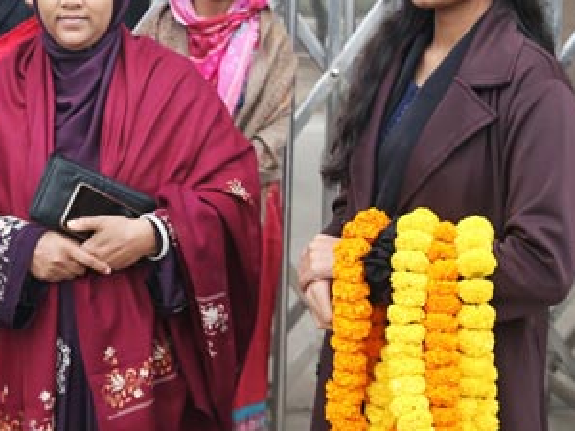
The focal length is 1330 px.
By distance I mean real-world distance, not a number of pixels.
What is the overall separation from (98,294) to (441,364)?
67cm

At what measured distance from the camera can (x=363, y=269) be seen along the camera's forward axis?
2.27 meters

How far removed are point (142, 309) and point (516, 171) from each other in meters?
0.76

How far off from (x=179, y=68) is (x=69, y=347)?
0.60 metres

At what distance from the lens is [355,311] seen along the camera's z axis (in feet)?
7.51

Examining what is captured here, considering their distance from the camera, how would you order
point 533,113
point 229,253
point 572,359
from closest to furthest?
point 533,113 → point 229,253 → point 572,359

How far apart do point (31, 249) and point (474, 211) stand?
790mm

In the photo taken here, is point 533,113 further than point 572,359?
No

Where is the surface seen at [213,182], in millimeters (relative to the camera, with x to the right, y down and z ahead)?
(-145, -64, 2620)

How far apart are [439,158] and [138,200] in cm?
58

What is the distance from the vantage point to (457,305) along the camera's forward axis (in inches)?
86.3

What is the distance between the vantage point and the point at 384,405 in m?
2.32

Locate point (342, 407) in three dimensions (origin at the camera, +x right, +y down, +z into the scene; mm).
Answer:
(93, 335, 2362)

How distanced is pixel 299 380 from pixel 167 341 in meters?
2.93

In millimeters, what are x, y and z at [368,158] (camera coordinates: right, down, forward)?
(146, -104, 2438)

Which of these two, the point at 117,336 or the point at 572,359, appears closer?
the point at 117,336

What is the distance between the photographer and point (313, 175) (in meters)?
10.9

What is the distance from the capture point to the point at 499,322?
2.30 m

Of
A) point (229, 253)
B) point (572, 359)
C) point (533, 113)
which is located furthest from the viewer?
point (572, 359)

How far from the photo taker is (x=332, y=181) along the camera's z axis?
106 inches

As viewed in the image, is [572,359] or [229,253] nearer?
[229,253]

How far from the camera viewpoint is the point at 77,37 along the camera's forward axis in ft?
8.35

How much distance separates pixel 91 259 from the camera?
7.96 ft
